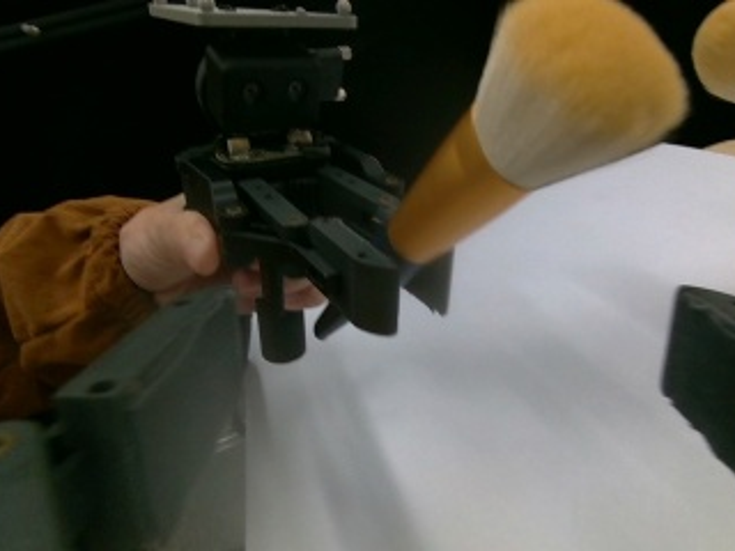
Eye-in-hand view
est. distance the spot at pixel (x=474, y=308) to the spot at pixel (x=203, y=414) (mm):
303
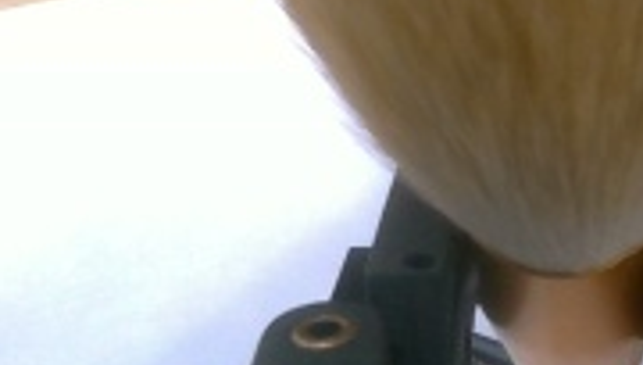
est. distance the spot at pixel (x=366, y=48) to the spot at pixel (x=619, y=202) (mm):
25
